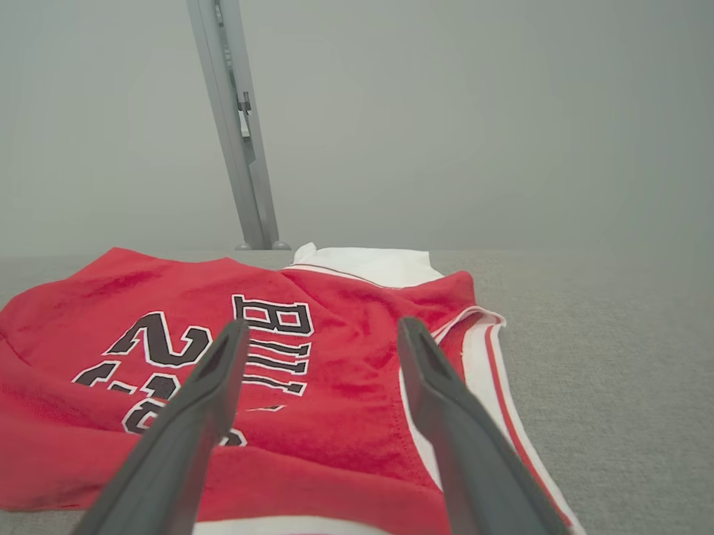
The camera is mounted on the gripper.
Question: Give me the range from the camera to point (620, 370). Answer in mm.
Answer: The depth of point (620, 370) is 229 millimeters.

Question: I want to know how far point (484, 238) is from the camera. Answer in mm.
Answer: Point (484, 238) appears at a camera distance of 651 millimeters.

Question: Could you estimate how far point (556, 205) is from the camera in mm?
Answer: The camera is separated from point (556, 205) by 610 millimeters.

